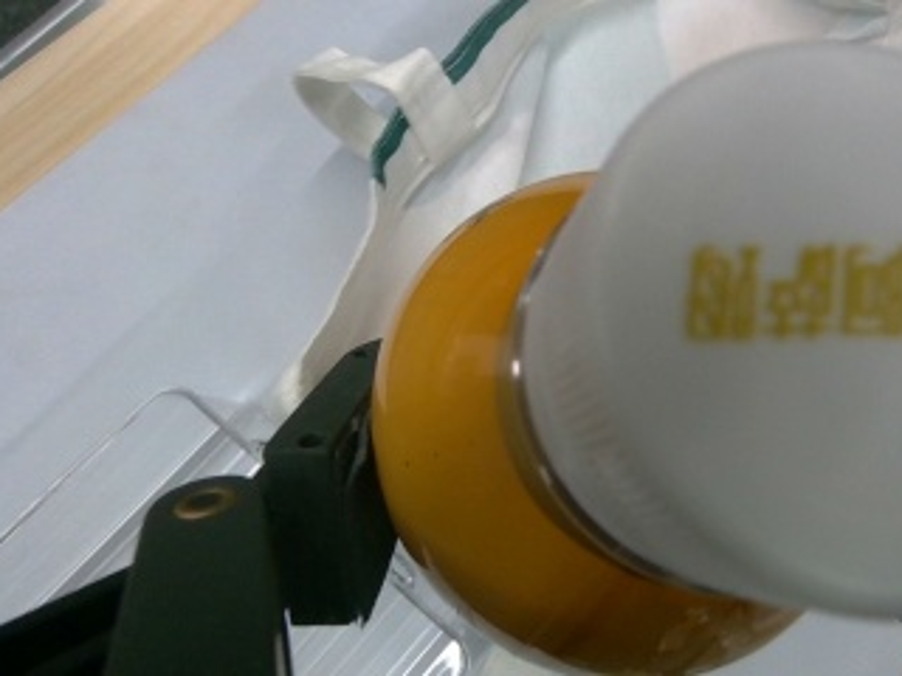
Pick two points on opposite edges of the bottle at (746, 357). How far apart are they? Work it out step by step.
Physical size ~ 4.0 cm
Opposite edges: (684, 84), (803, 605)
Apparent size = sqrt((803 - 684)**2 + (605 - 84)**2) = 534 px
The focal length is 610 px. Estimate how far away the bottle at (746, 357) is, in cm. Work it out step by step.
Depth = focal length * physical size / apparent size = 610 * 4.0 / 534 = 4.6 cm
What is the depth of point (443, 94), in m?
0.230
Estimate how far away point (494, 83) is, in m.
0.253
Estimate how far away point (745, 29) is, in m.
0.314
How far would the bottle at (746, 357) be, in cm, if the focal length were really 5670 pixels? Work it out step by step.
Depth = focal length * physical size / apparent size = 5670 * 4.0 / 534 = 42.5 cm
